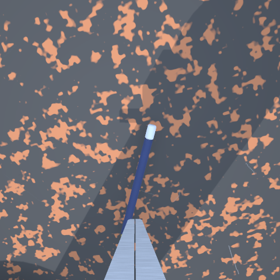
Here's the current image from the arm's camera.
the spot at (234, 152) vs the spot at (135, 22), which is further away Answer: The spot at (234, 152)
how far away is the pen at (139, 174) from the camera in this shot Answer: About 0.173 m
please estimate depth for the spot at (105, 190) Answer: About 0.185 m
From this vantage point, how far off is the spot at (164, 235)? Answer: About 0.198 m
camera to the spot at (18, 222) distance pls Answer: About 0.194 m
